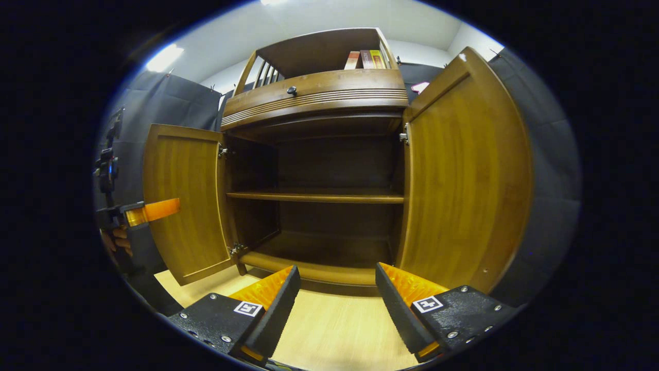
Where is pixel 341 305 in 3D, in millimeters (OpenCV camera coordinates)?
(33, 423, 406)

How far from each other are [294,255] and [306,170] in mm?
449

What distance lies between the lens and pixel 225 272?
20.75 inches

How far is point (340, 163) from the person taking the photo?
74.8cm

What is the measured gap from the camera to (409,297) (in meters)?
0.080

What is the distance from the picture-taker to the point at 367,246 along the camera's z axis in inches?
26.86

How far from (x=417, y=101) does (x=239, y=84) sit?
642 mm

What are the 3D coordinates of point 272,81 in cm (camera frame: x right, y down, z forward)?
(-33.8, -71.3, 71.3)

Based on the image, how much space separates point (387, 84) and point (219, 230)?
2.304 feet

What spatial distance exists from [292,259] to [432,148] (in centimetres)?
59.4

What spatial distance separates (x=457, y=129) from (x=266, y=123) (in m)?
0.454

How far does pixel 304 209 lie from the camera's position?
845mm

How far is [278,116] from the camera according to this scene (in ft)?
1.270

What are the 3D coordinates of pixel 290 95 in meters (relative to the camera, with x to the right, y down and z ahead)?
(-0.110, -0.293, 0.374)

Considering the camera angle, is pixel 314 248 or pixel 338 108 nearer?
pixel 338 108

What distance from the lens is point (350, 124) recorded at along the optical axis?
1.414 feet

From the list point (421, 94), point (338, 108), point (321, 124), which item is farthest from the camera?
point (321, 124)

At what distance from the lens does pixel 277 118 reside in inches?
15.48

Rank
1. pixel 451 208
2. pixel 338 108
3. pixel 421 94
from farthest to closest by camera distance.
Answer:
pixel 338 108, pixel 421 94, pixel 451 208

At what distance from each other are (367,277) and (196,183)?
611mm

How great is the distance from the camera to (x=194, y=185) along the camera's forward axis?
35.9cm

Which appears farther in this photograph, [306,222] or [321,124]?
[306,222]

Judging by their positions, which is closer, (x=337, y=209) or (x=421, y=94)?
(x=421, y=94)
